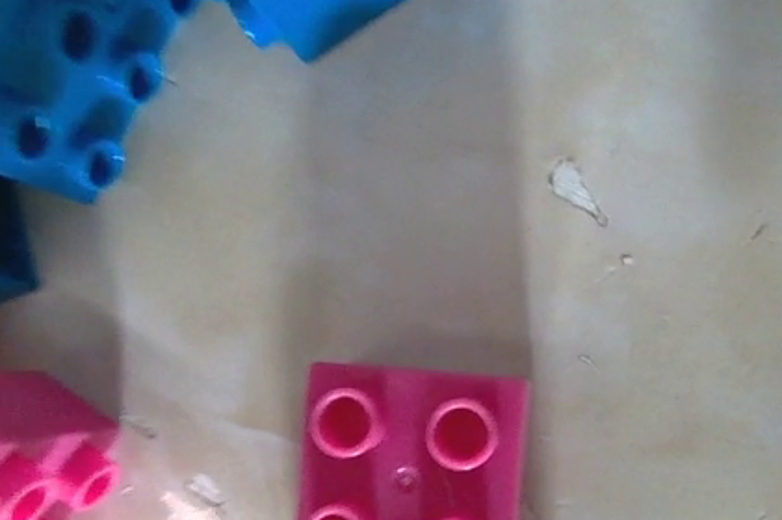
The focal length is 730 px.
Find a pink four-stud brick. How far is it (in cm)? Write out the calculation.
Position in the image: (411, 507)
Opposite edges: (301, 474), (521, 494)
Span in pixels = √((521 - 301)² + (494 - 474)²) = 221 px
Physical span ≈ 3.1 cm
Depth = focal length × physical span / span in pixels = 730 × 3.1 / 221 = 10.2 cm
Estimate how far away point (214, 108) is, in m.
0.128
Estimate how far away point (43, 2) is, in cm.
10.1
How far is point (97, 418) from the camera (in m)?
0.127
